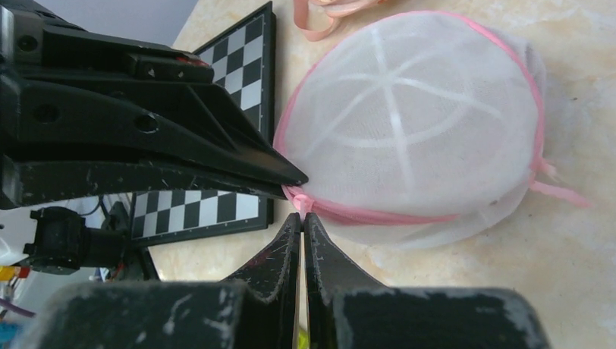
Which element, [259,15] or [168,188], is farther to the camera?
[259,15]

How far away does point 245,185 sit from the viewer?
0.171m

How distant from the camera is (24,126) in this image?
113 mm

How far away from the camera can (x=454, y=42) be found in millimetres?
182

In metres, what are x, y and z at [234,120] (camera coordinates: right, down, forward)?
(-0.039, -0.029, 0.174)

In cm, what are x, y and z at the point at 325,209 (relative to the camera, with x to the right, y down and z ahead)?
(0.8, 1.7, 15.6)

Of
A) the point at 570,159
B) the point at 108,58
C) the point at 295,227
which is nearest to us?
the point at 295,227

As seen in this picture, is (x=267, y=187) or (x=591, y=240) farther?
(x=591, y=240)

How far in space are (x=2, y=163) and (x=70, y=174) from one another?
21 mm

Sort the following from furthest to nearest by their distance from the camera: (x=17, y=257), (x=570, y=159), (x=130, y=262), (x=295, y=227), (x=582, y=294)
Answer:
(x=130, y=262)
(x=17, y=257)
(x=570, y=159)
(x=582, y=294)
(x=295, y=227)

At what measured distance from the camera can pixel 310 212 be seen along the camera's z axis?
0.141 metres

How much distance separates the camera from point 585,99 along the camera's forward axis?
9.03 inches

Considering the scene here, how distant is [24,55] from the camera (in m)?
0.116

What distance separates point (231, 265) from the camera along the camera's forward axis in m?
0.404

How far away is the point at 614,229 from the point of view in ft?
0.670

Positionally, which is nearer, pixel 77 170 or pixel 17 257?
pixel 77 170

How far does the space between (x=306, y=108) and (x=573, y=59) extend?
0.209 m

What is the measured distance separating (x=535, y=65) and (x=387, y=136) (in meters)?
0.130

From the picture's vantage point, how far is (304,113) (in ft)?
0.639

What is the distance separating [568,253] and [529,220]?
0.099 feet

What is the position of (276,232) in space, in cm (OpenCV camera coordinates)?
(-3.6, 6.6, 37.3)

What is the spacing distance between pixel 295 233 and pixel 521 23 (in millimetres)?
280

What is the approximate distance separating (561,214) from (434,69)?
144 millimetres
